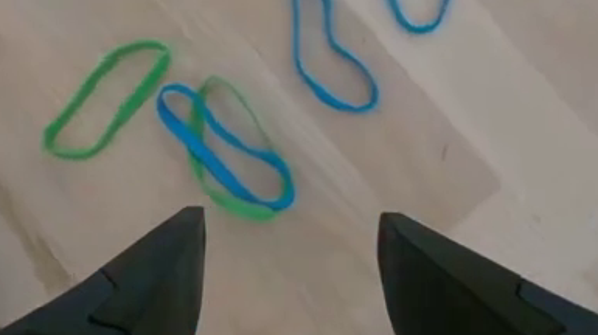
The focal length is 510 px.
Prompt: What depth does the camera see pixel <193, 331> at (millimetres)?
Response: 94 millimetres

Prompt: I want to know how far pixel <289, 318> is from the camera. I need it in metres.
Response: 0.237 metres

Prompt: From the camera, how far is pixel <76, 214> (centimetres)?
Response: 23.7 centimetres

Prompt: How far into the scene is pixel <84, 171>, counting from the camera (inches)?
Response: 9.3 inches

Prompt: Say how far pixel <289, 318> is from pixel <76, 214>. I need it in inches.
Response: 4.5 inches

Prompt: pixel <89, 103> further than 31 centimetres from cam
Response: no

